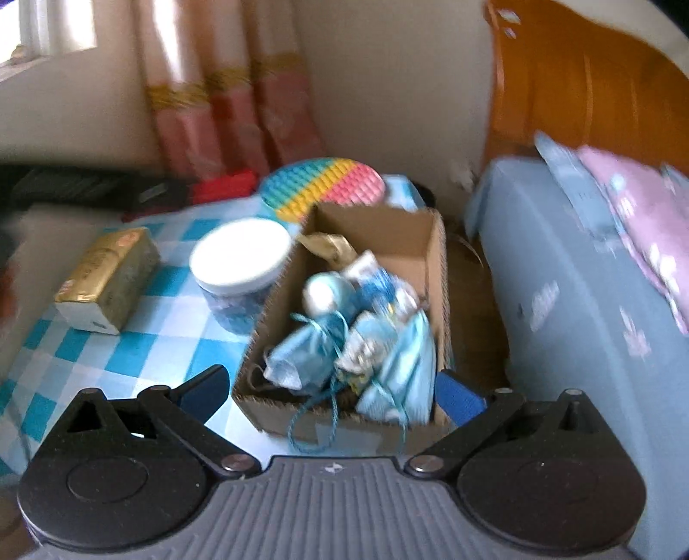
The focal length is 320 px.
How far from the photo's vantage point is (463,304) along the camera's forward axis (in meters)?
1.03

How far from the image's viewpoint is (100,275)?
29.6 centimetres

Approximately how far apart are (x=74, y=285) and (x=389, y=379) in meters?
0.36

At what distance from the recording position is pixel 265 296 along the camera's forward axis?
0.28m

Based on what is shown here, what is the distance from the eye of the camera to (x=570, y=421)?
0.07 meters

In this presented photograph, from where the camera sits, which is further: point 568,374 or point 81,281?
point 568,374

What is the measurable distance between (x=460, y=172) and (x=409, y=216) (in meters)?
0.99

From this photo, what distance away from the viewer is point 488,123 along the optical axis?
2.886 feet

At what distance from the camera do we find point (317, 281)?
276mm

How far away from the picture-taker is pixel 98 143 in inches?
17.20

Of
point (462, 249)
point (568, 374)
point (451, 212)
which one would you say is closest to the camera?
point (568, 374)

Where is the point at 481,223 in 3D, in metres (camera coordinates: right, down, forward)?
(0.506, -0.252, 1.012)

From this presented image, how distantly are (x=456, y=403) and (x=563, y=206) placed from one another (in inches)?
32.90

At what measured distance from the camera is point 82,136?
1.279ft

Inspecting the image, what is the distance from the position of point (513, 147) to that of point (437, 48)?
42.4 cm

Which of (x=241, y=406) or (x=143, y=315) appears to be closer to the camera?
(x=241, y=406)

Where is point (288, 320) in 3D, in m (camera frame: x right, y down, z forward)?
(-0.038, 0.021, 0.266)

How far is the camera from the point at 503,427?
6.8 centimetres

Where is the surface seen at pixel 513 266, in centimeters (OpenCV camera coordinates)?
(47.7, -7.9, 76.0)

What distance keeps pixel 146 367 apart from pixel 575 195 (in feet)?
3.21

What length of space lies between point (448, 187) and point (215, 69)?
3.227 feet

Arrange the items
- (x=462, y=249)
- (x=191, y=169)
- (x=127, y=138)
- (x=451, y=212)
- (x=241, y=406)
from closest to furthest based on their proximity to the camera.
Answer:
(x=241, y=406)
(x=127, y=138)
(x=191, y=169)
(x=462, y=249)
(x=451, y=212)

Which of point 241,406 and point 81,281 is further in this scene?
point 81,281
